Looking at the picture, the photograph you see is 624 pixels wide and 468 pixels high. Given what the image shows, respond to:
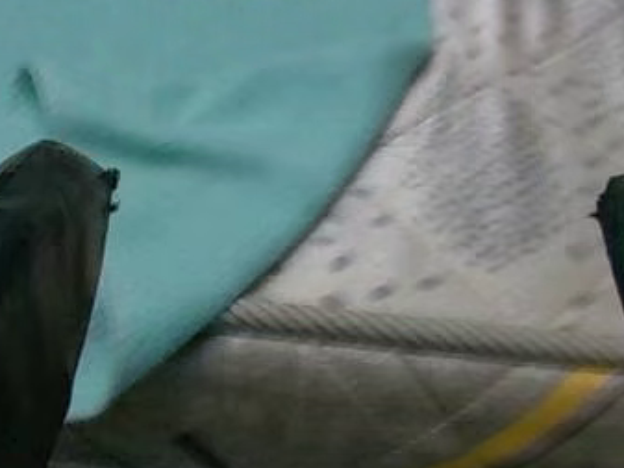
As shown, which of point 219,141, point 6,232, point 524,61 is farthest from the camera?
point 524,61

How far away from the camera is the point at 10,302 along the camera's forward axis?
2.71 inches

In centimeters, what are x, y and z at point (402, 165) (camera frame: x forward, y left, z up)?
(29.7, -3.5, 2.7)

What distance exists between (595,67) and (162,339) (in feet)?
0.79

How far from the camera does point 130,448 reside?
0.847ft

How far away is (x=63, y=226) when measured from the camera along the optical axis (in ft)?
0.27

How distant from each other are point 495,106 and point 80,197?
26.3cm

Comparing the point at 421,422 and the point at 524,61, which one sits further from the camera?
the point at 524,61

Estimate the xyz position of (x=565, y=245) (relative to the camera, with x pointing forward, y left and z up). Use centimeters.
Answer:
(27.7, -9.1, -0.4)

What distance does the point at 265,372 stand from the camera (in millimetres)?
242

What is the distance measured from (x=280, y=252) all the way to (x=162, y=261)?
39mm

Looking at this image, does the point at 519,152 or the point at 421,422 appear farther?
the point at 519,152

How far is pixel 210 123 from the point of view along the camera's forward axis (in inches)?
11.60

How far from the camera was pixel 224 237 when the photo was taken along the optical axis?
0.26 meters

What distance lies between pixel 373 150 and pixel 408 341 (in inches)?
3.40

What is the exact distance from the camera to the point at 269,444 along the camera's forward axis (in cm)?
25.4

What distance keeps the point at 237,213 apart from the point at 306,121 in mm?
58

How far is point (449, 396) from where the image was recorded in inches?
9.67

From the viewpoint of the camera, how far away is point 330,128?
29.8 cm

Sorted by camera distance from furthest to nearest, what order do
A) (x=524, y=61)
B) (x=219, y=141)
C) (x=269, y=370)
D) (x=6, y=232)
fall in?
(x=524, y=61) → (x=219, y=141) → (x=269, y=370) → (x=6, y=232)

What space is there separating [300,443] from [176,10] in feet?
0.68

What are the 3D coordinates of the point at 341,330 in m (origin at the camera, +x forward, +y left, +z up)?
(0.246, -0.009, -0.030)

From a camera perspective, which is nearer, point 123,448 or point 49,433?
point 49,433
